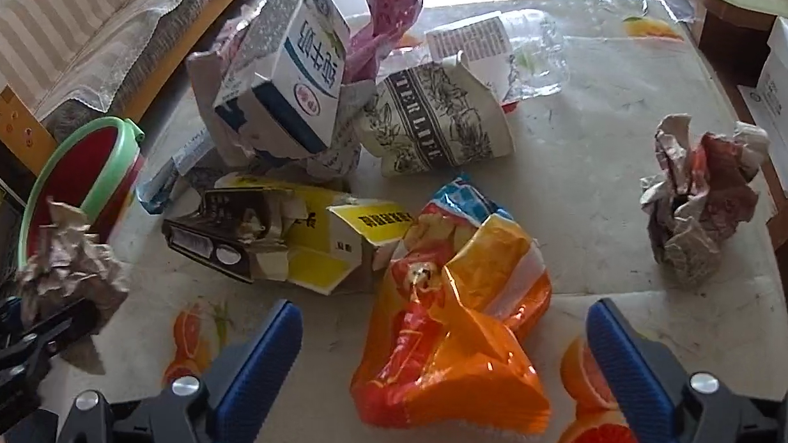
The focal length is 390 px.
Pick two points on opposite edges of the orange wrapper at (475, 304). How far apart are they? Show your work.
Real span ~ 7.1 cm
Endpoints: (377, 299), (547, 308)
Apparent span = sqrt((547 - 377)**2 + (308 - 299)**2) = 170 px
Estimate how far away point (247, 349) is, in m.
0.080
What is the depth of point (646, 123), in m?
0.240
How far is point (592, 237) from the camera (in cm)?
20.4
